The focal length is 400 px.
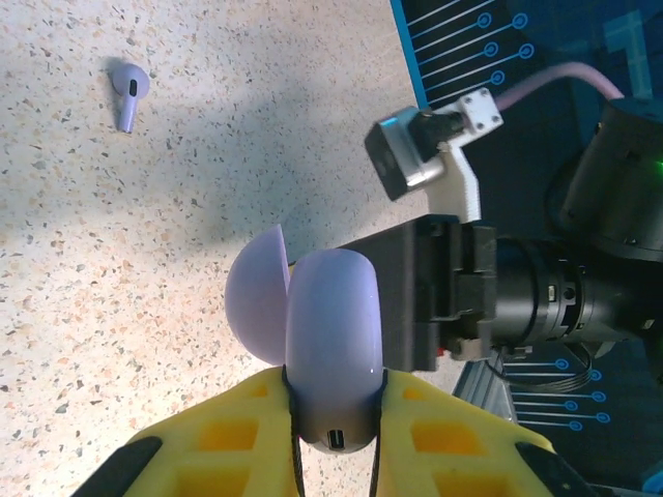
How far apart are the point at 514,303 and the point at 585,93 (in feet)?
1.392

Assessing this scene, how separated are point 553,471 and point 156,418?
17.2cm

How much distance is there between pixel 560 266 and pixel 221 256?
17.9 centimetres

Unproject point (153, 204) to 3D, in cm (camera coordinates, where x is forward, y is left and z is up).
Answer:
(19.6, 8.7, 2.1)

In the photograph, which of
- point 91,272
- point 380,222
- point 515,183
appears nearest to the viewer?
point 91,272

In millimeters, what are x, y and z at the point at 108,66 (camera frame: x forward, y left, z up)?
(188, 105, 85)

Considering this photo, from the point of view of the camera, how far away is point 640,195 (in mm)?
170

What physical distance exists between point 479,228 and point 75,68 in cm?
18.8

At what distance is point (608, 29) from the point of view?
17.95 inches

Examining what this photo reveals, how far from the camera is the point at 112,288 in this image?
0.174 meters

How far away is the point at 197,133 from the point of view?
0.736 feet

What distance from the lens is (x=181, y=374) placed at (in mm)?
194

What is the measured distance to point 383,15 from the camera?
0.477m

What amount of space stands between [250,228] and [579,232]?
0.585ft

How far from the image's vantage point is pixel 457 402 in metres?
0.075

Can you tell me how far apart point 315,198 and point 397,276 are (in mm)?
161

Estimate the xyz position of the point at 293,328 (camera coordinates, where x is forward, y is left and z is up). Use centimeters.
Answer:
(7.9, 0.7, -1.6)

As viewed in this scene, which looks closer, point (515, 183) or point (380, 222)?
point (380, 222)

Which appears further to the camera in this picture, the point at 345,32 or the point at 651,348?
the point at 345,32

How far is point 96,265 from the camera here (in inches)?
6.70

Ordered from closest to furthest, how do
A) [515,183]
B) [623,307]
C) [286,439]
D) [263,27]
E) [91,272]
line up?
[286,439] < [91,272] < [623,307] < [263,27] < [515,183]

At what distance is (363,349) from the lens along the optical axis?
7.7 cm

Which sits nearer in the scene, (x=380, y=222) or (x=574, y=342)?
(x=574, y=342)
